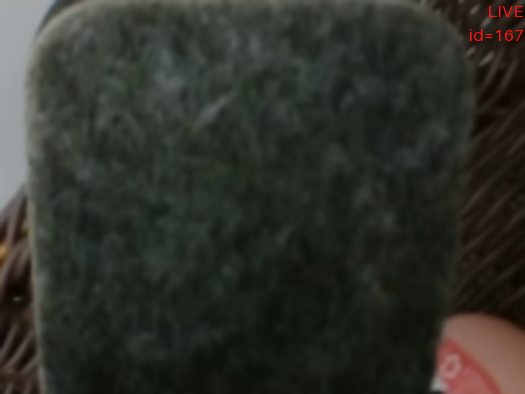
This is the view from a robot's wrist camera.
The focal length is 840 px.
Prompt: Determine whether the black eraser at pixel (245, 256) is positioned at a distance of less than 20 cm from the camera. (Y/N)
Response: Y

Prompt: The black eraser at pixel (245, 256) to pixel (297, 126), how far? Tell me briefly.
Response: About 1.7 cm.

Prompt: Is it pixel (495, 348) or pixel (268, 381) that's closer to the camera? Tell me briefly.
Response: Pixel (268, 381) is closer to the camera.

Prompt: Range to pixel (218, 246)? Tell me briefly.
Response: 10.1 cm from the camera.

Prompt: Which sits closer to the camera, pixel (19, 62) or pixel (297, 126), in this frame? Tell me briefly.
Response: Pixel (297, 126) is nearer the lens.

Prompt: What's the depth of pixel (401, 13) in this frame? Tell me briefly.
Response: It's 9.6 cm away.

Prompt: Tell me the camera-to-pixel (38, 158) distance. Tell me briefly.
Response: I'd estimate 9.6 cm.

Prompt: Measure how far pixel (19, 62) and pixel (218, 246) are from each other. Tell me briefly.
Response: The distance is about 14.1 cm.

